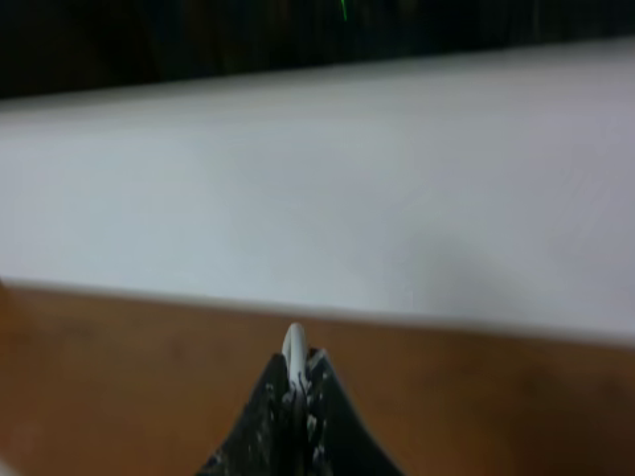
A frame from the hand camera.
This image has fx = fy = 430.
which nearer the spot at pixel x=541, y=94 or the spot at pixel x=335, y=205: the spot at pixel x=541, y=94
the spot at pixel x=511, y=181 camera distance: 50.8 centimeters
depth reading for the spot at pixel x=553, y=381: 58.3 centimeters
